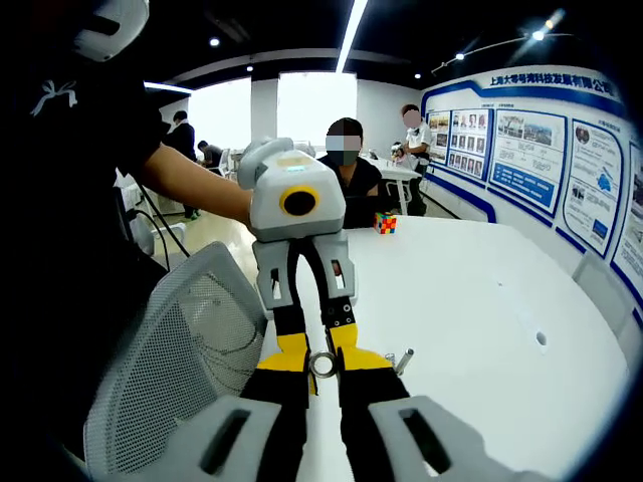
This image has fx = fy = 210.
I want the one farther from the camera, the surface at [476, 316] or the surface at [255, 123]. Answer in a sentence.

That's the surface at [255, 123].

How far away from the viewer does the surface at [272, 90] sit, in inches? Answer in a sentence.

I'd say 143.6 inches.

From this vantage point, how far off is the surface at [478, 104], in inches? Tell me briefly.

Roughly 75.5 inches from the viewpoint.

distance camera the surface at [469, 290]
Answer in inches. Answer in a sentence.

The depth is 16.8 inches.

Which object, the surface at [434, 302] or the surface at [414, 369], has more distance to the camera? Tell me briefly.

Farther: the surface at [434, 302]

How far is the surface at [434, 302] away from the surface at [469, 290], in inches? Tell me briefly.

Looks like 4.9 inches.

